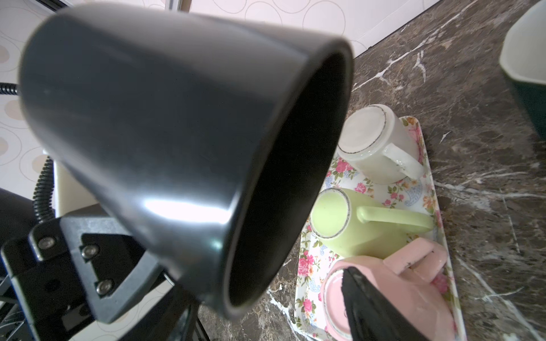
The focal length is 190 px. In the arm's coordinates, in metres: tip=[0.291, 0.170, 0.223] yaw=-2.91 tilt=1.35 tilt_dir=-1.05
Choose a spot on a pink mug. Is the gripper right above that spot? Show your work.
Pink mug: pixel (404, 286)
Where the gripper would land: (438, 320)
Gap right in the image ~ 0.013 m (measured parallel to the ground, though from here the point appears left of the landing spot)
Gap up in the image ~ 0.013 m
Image right, in the arm's axes = (cos(yaw), sin(yaw)) = (cos(-2.91), sin(-2.91)) = (-0.973, -0.230)
Image up, in the arm's axes = (-sin(yaw), cos(yaw)) = (0.230, -0.973)
Move = gap right * image right + gap up * image up = 0.013 * (-0.973, -0.230) + 0.013 * (0.230, -0.973) = (-0.010, -0.016) m
Goal = tip + move = (0.291, 0.170) + (-0.010, -0.016) = (0.281, 0.154) m
Distance to move = sqrt((-0.010)**2 + (-0.016)**2) = 0.019 m
Lined up (within 0.02 m)? 0.019 < 0.02, so yes
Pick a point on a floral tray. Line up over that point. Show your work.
Floral tray: pixel (410, 194)
Where the gripper would land: (438, 320)
Gap right in the image ~ 0.033 m (measured parallel to the ground, though from here the point appears left of the landing spot)
Gap up in the image ~ 0.124 m
Image right, in the arm's axes = (cos(yaw), sin(yaw)) = (cos(-2.91), sin(-2.91)) = (-0.973, -0.230)
Image up, in the arm's axes = (-sin(yaw), cos(yaw)) = (0.230, -0.973)
Move = gap right * image right + gap up * image up = 0.033 * (-0.973, -0.230) + 0.124 * (0.230, -0.973) = (-0.004, -0.128) m
Goal = tip + move = (0.291, 0.170) + (-0.004, -0.128) = (0.287, 0.042) m
Distance to move = sqrt((-0.004)**2 + (-0.128)**2) = 0.128 m
Lined up already (within 0.02 m)? 0.128 >= 0.02, so no
